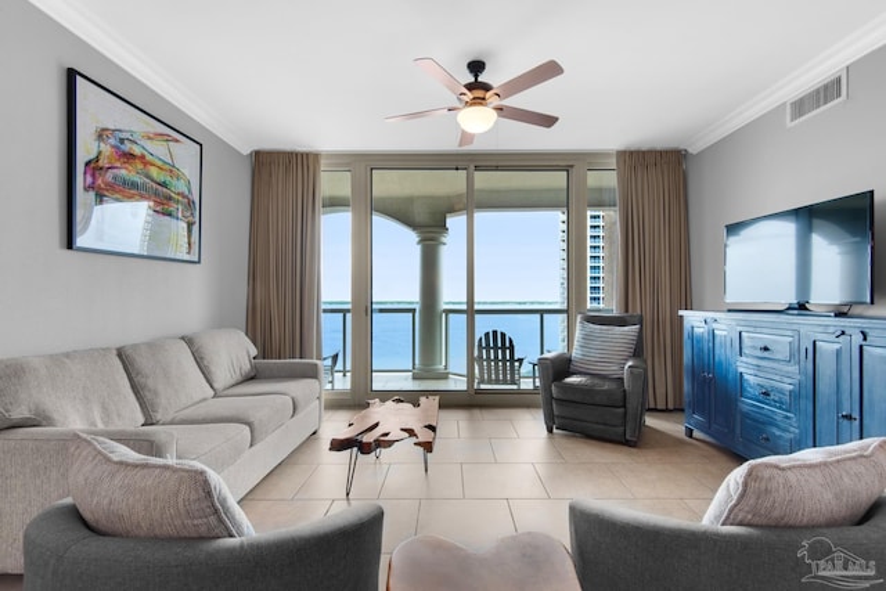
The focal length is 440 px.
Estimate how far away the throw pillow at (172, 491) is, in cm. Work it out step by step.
Edge pixels: (67, 479), (253, 528)
Physical size ≈ 37.8 cm
Size in the image = √((253 − 67)² + (528 − 479)²) = 192 px
Depth = focal length × physical size / size in the image = 440 × 37.8 / 192 = 86.6 cm
